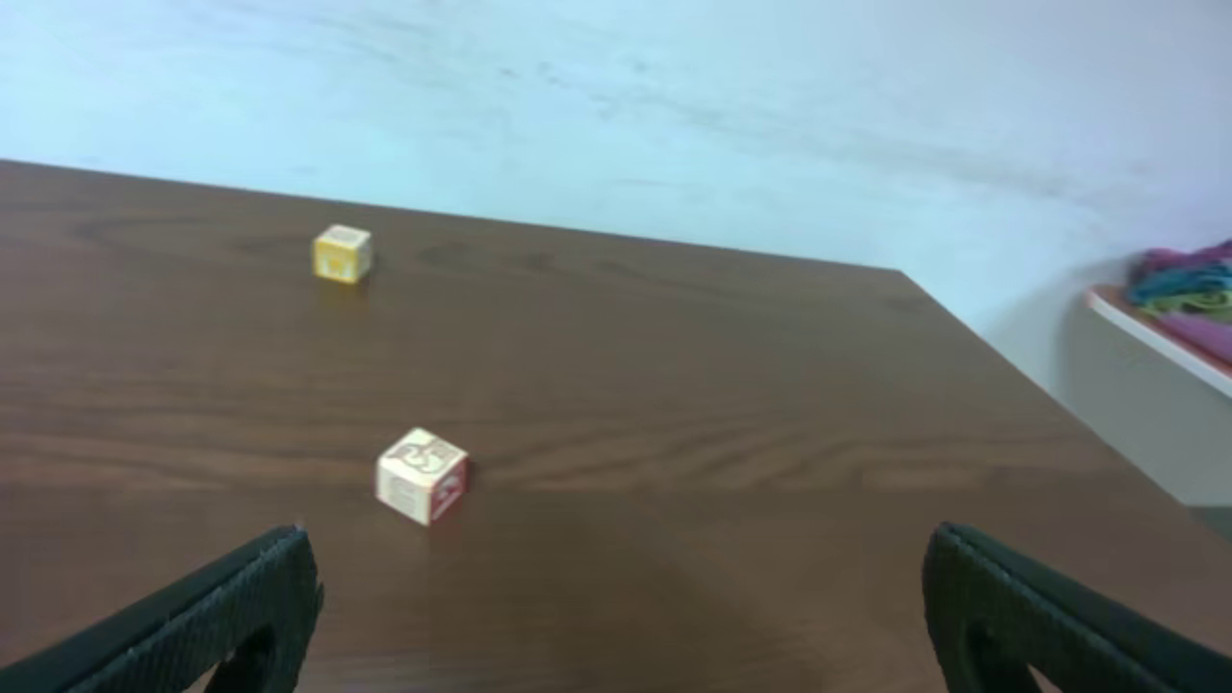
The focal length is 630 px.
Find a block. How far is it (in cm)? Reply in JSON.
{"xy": [420, 464], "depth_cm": 29.3}
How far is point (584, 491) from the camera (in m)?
0.344
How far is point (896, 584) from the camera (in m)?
0.340
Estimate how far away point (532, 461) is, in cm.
35.5
